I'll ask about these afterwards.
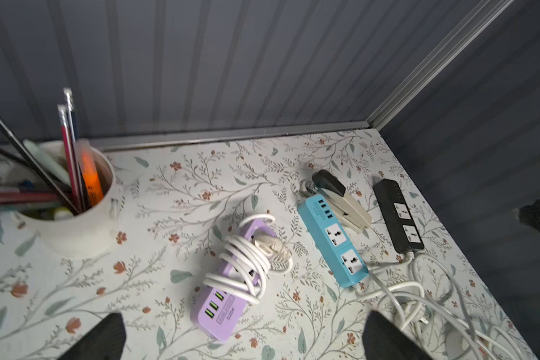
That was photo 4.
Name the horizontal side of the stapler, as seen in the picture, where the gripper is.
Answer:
left
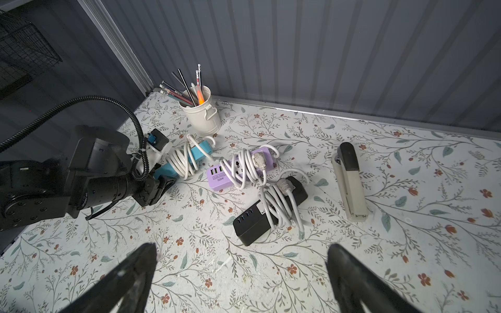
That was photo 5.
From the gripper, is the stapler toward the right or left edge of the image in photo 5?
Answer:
right
